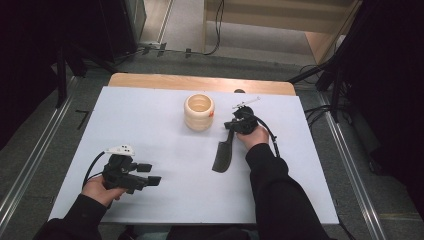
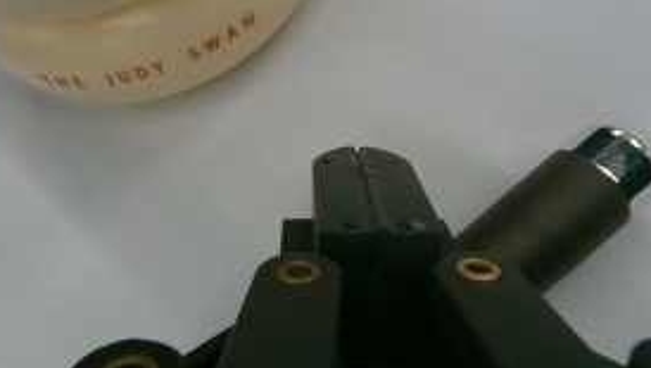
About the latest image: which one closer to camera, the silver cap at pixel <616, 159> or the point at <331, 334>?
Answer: point at <331, 334>
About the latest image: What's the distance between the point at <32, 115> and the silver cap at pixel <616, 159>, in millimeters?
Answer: 150
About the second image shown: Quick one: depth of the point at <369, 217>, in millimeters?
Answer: 82
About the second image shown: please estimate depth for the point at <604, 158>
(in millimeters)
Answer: 108
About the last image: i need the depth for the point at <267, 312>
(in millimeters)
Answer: 64
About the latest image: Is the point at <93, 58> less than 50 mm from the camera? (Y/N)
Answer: N
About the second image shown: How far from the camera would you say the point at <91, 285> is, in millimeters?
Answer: 126
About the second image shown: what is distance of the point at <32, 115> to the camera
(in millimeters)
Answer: 147
